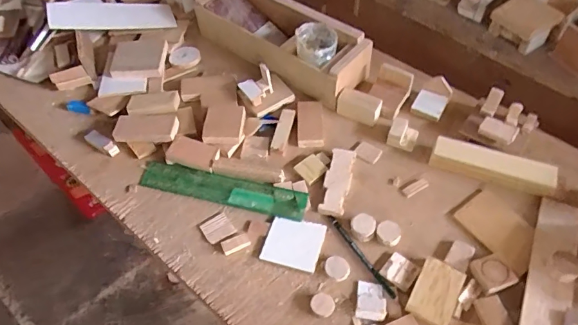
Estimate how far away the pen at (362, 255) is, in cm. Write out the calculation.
Edge pixels: (328, 216), (395, 297)
Physical span across the view ≈ 14.0 cm
Span in the image = √((395 − 328)² + (297 − 216)²) = 105 px
Focal length ≈ 440 px
Depth = focal length × physical span / span in the image = 440 × 14.0 / 105 = 58.7 cm
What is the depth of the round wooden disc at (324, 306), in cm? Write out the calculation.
Edge pixels: (309, 304), (335, 304)
Physical span across the view ≈ 3.2 cm
Span in the image = 335 − 309 = 26 px
Depth = focal length × physical span / span in the image = 440 × 3.2 / 26 = 54.2 cm
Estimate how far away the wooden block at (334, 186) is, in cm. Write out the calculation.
Edge pixels: (345, 149), (330, 215)
Physical span across the view ≈ 9.9 cm
Span in the image = √((345 − 330)² + (215 − 149)²) = 68 px
Depth = focal length × physical span / span in the image = 440 × 9.9 / 68 = 64.1 cm
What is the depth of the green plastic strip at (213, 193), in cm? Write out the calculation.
Edge pixels: (143, 170), (305, 208)
Physical span across the view ≈ 24.7 cm
Span in the image = √((305 − 143)² + (208 − 170)²) = 166 px
Depth = focal length × physical span / span in the image = 440 × 24.7 / 166 = 65.5 cm
